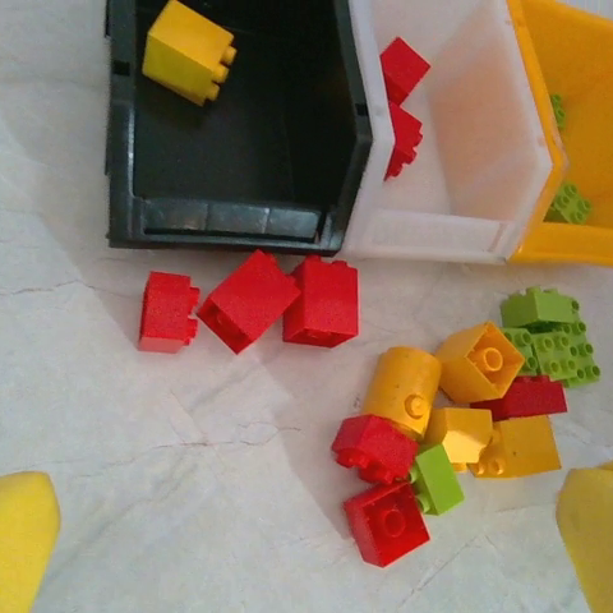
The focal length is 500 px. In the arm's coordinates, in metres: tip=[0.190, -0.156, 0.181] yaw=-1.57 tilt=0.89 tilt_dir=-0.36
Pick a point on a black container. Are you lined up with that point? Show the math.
Black container: pixel (234, 224)
Going straight down, the gripper lands at: (162, 496)
Gap right in the picture ≈ 0.016 m
Gap up in the picture ≈ 0.127 m
Picture right, in the arm's axes = (cos(yaw), sin(yaw)) = (cos(-1.57), sin(-1.57)) = (0.001, -1.000)
Picture up, in the arm's axes = (-sin(yaw), cos(yaw)) = (1.000, 0.001)
Move = gap right * picture right + gap up * picture up = 0.016 * (0.001, -1.000) + 0.127 * (1.000, 0.001) = (0.127, -0.016) m
New position = tip + move = (0.190, -0.156) + (0.127, -0.016) = (0.317, -0.172) m
Distance to move = sqrt(0.127^2 + (-0.016)^2) = 0.128 m
Lined up (within 0.02 m)? 0.128 >= 0.02, so no
